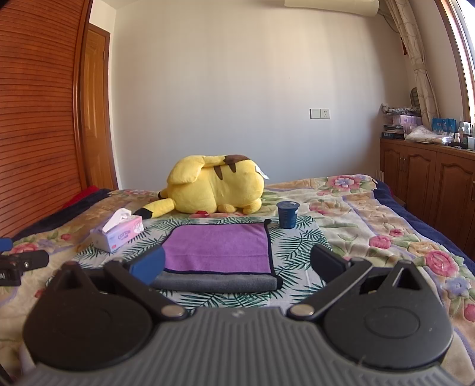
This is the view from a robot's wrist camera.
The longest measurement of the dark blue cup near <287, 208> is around 8.0 cm.
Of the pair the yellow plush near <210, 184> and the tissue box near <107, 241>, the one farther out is the yellow plush.
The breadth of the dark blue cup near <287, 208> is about 5.2 cm.
